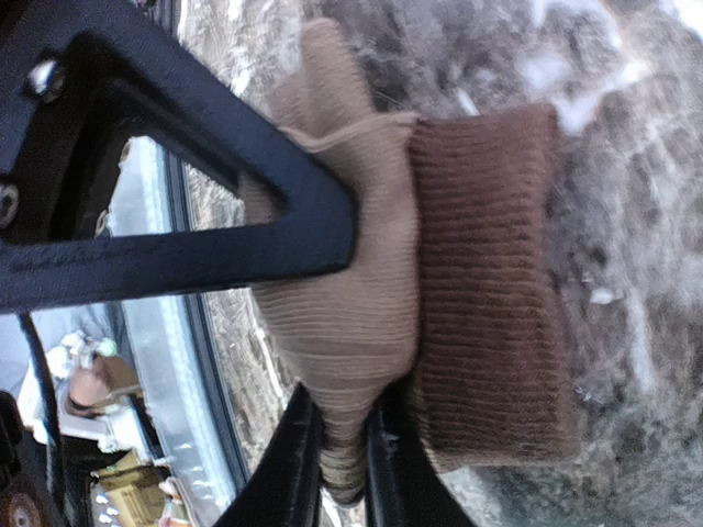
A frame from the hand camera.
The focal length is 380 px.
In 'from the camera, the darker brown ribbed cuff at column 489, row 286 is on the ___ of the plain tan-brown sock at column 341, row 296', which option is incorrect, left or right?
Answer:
Left
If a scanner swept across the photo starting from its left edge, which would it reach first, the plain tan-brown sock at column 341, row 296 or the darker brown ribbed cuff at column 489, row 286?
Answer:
The plain tan-brown sock
